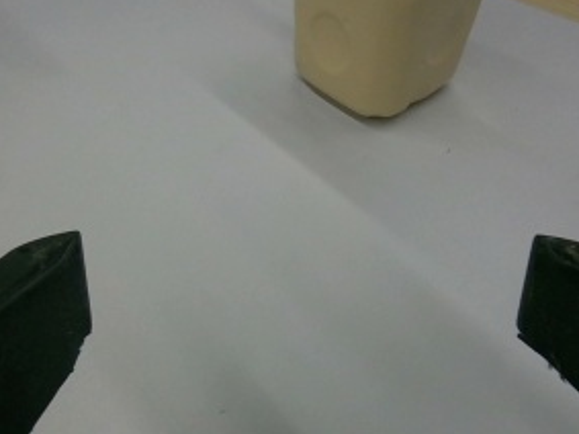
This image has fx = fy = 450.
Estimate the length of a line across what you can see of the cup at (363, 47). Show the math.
Real size ≈ 9.5 cm
Endpoints: (295, 47), (463, 47)
Size in pixels = 463 − 295 = 168 px
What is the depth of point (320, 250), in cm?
20.7
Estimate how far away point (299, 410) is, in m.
0.163
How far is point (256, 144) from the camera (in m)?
0.253
